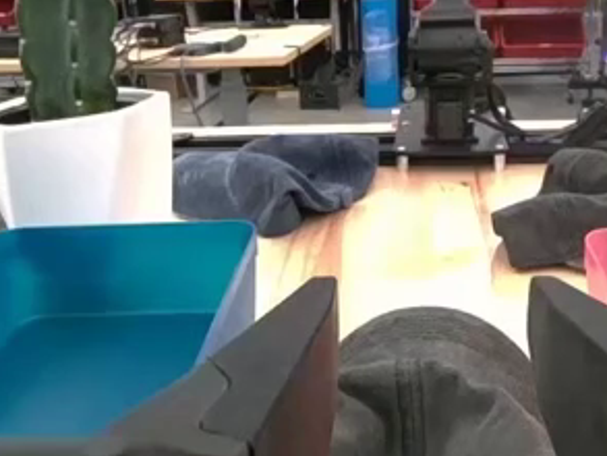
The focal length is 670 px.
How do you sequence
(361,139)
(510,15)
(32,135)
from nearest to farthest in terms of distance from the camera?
(32,135)
(361,139)
(510,15)

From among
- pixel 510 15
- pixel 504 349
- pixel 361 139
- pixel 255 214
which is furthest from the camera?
pixel 510 15

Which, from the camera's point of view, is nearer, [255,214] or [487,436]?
[487,436]

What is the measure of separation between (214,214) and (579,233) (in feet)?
1.09

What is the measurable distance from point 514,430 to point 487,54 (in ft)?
1.69

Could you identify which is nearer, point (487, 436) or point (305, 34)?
point (487, 436)

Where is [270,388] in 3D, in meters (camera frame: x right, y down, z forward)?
(-0.003, 0.016, 0.071)

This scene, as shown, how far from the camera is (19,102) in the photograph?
1.711ft

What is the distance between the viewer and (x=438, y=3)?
744 mm

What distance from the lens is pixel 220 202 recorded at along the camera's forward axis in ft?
2.12

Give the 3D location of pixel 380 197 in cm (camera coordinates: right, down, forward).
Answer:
(8.1, -3.1, 69.1)

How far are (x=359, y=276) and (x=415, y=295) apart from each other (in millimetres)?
55

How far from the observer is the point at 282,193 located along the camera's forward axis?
624mm

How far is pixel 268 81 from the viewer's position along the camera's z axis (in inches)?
101.13

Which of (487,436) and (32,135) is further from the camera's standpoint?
(32,135)

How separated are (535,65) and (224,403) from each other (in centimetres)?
368.7

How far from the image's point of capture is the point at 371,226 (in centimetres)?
62.3

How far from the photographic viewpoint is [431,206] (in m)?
0.66

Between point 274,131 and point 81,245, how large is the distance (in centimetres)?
42.1

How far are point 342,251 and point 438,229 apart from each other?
98mm

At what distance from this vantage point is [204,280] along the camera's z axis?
1.571ft

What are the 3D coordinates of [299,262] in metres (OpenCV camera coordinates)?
(-0.002, 0.028, 0.569)

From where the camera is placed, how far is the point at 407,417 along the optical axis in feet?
0.99
